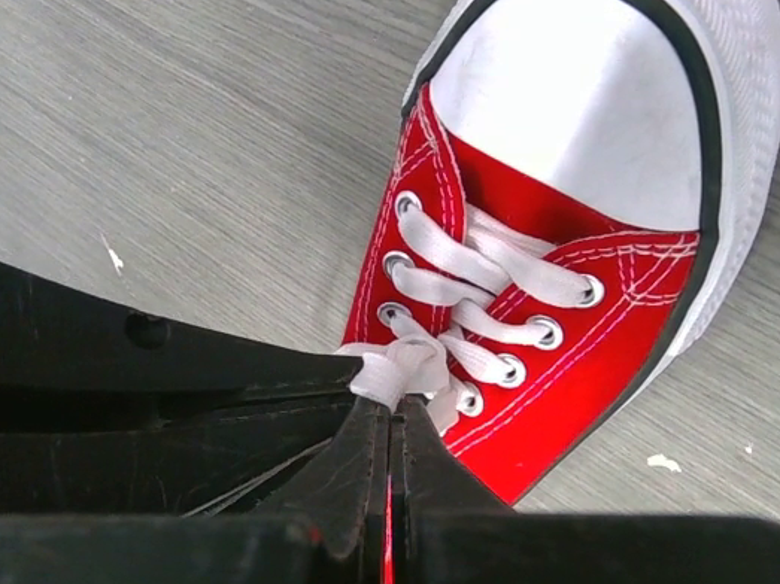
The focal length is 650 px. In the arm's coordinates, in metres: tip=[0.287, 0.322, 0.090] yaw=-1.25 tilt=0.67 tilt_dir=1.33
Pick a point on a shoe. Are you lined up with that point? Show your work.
Shoe: pixel (597, 96)
Spot straight below the gripper: (461, 338)
Gap right in the image ~ 0.028 m
Gap up in the image ~ 0.066 m
Image right, in the arm's axes = (cos(yaw), sin(yaw)) = (cos(-1.25), sin(-1.25)) = (0.315, -0.949)
Image up, in the arm's axes = (-sin(yaw), cos(yaw)) = (0.949, 0.315)
Move = gap right * image right + gap up * image up = 0.028 * (0.315, -0.949) + 0.066 * (0.949, 0.315) = (0.071, -0.006) m
Goal = tip + move = (0.287, 0.322) + (0.071, -0.006) = (0.358, 0.316) m
Length of the move = sqrt(0.071**2 + (-0.006)**2) = 0.071 m
Lined up (within 0.02 m)? 0.071 >= 0.02, so no
